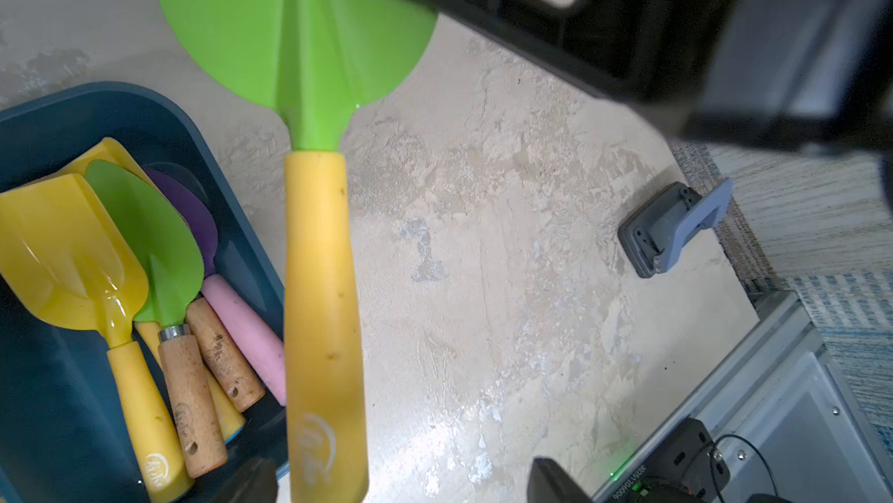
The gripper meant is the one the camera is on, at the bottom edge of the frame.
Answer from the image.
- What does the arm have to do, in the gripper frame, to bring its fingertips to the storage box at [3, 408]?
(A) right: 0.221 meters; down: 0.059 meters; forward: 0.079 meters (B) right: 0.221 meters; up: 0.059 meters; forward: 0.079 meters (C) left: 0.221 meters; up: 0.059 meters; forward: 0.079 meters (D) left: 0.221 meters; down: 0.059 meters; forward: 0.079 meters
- D
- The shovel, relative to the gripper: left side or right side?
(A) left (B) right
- A
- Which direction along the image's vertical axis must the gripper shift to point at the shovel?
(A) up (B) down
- A
